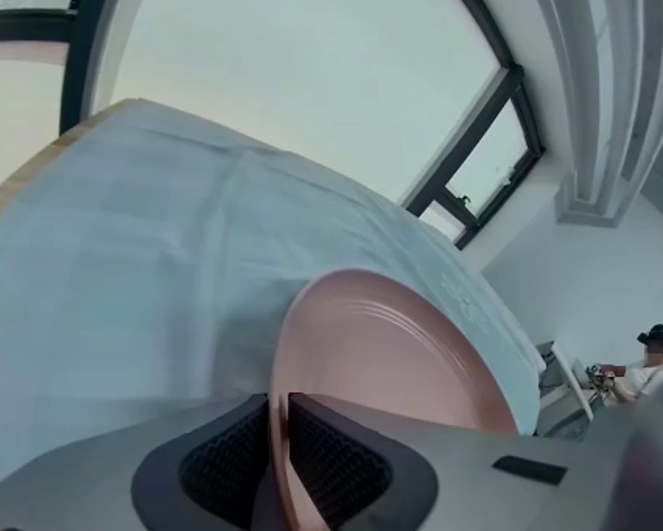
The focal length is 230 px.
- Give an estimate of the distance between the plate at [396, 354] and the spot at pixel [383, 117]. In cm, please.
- around 111.1 centimeters
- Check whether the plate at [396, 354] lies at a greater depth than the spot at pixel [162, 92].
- no
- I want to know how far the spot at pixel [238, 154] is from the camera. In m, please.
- around 0.354 meters
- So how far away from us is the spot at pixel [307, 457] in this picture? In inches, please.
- around 3.2 inches
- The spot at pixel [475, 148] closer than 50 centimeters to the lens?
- no
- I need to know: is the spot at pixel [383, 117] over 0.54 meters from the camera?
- yes
